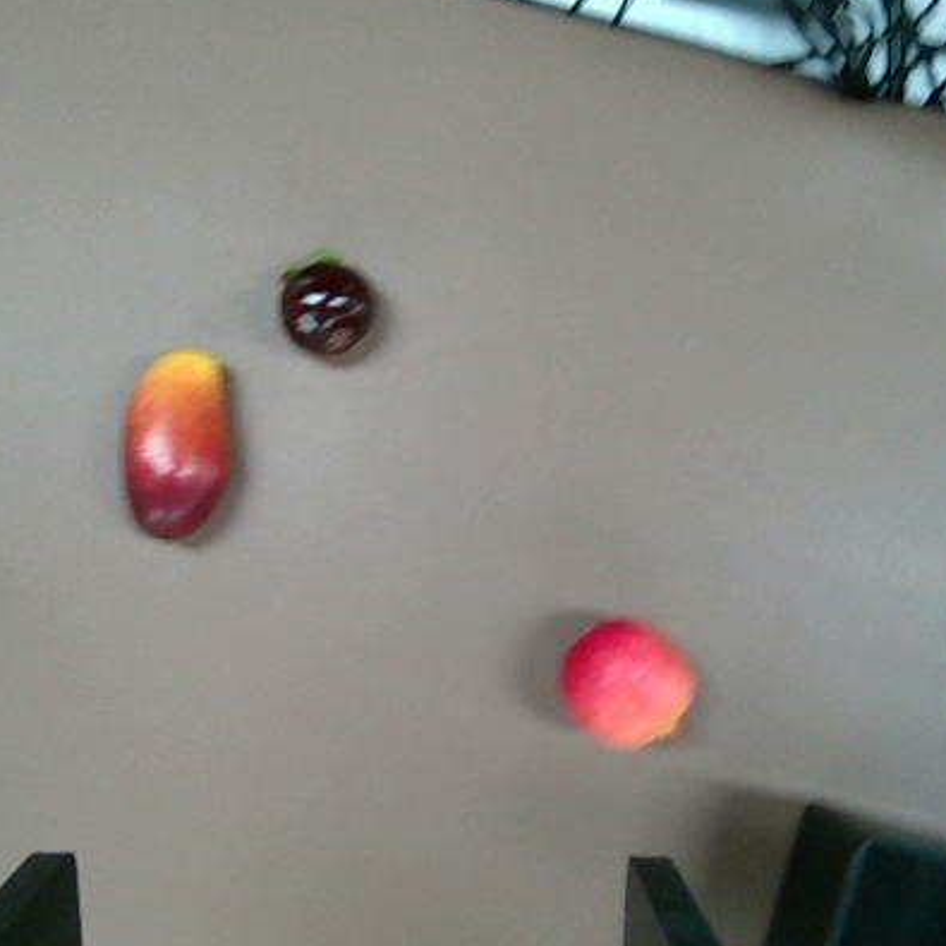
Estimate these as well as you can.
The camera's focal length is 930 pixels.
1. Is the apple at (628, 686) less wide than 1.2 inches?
no
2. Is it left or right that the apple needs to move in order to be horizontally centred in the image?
left
